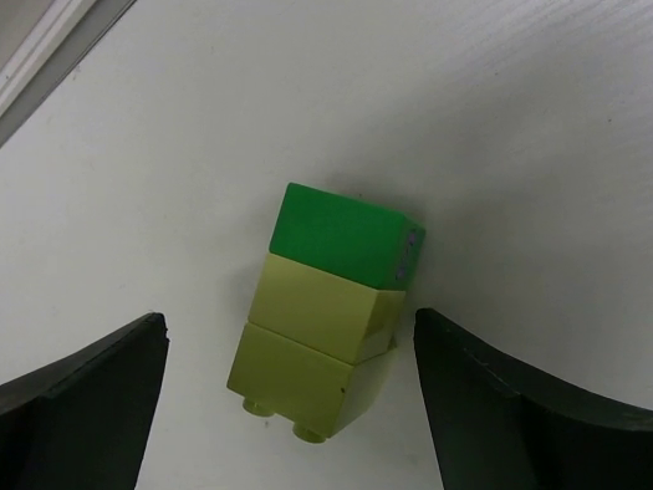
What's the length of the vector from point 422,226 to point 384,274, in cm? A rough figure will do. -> 3 centimetres
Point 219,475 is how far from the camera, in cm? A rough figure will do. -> 23 centimetres
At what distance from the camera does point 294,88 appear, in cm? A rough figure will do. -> 15 centimetres
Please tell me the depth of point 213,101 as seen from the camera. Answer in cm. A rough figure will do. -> 17 centimetres
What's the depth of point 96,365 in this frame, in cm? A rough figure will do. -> 10 centimetres
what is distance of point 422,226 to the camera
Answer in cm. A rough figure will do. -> 14 centimetres
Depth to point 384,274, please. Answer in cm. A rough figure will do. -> 12 centimetres
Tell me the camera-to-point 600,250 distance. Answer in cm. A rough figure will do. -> 13 centimetres
